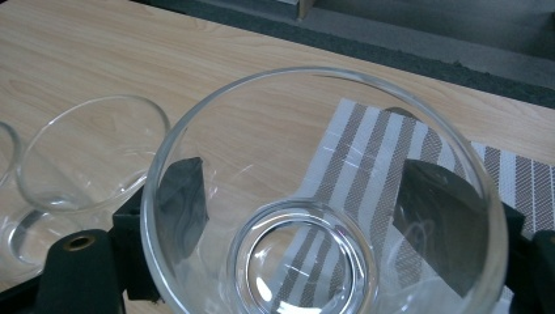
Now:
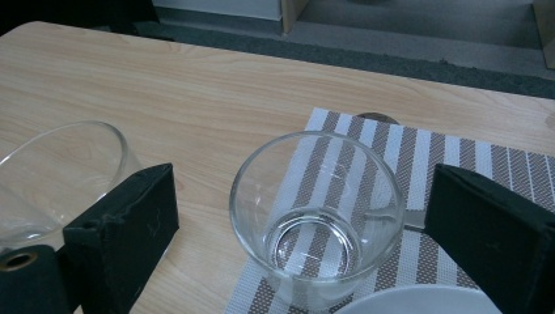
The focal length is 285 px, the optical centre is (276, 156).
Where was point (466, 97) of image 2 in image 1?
[494, 105]
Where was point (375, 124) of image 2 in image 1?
[401, 120]
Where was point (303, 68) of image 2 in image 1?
[331, 59]
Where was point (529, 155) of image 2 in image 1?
[553, 169]
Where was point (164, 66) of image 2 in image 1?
[189, 42]
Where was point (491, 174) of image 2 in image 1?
[514, 184]
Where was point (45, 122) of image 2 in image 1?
[66, 88]
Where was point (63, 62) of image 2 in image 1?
[84, 28]
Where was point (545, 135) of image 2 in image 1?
out of view
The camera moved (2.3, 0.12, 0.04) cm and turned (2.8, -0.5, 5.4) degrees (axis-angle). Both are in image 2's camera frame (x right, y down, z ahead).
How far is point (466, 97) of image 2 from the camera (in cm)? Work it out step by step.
Match in image 1: (494, 105)
Lens distortion: small
Corrected for the turn = (494, 105) rotated by (-2.8, 0.5, -5.4) degrees = (491, 99)
Shift in x = 491 - 466 = 25 px
Pixels from centre = 491 - 276 = 215 px
Depth = (focal length · move right - pixels from centre · move ahead) / shift = (285 · 2.3 - 215 · 0.04) / 25 = (655.5 - 8.6) / 25 = 646.9 / 25 = 25.9 cm
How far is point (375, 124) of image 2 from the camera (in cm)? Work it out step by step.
Match in image 1: (401, 120)
Lens distortion: small
Corrected for the turn = (401, 120) rotated by (-2.8, 0.5, -5.4) degrees = (400, 122)
Shift in x = 400 - 375 = 25 px
Pixels from centre = 400 - 276 = 124 px
Depth = (focal length · move right - pixels from centre · move ahead) / shift = (285 · 2.3 - 124 · 0.04) / 25 = (655.5 - 4.96) / 25 = 650.54 / 25 = 26.0 cm
